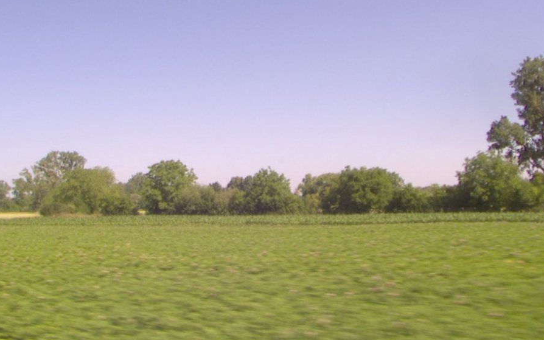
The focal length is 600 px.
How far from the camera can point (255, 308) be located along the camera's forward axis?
988 centimetres

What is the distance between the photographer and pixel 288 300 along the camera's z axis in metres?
11.2

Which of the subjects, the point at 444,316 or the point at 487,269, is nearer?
the point at 444,316

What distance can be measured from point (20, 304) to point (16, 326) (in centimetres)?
199

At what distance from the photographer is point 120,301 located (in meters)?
10.9

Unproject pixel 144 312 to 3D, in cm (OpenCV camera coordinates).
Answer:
(-191, 204, 870)

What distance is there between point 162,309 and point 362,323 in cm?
340

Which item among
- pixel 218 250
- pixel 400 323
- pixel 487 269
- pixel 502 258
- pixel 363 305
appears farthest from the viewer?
pixel 218 250

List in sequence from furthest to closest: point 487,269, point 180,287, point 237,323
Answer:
point 487,269 > point 180,287 > point 237,323

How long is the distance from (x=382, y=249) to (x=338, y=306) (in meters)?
15.7

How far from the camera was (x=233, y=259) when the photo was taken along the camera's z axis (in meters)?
21.5

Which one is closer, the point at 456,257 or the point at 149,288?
the point at 149,288

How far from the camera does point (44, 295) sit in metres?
10.8

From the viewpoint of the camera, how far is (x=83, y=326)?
323 inches

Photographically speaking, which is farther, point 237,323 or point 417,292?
point 417,292

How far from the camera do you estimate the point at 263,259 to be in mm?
20852

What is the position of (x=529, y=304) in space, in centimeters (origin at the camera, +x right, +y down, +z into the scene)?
(410, 208, 976)

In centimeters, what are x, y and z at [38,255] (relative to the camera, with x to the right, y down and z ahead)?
(-965, 335, 2389)

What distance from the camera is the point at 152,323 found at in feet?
28.2

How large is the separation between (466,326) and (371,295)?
3.26 meters

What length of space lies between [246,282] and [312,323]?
183 inches

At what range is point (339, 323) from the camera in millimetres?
8728

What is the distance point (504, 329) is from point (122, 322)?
5.27 meters
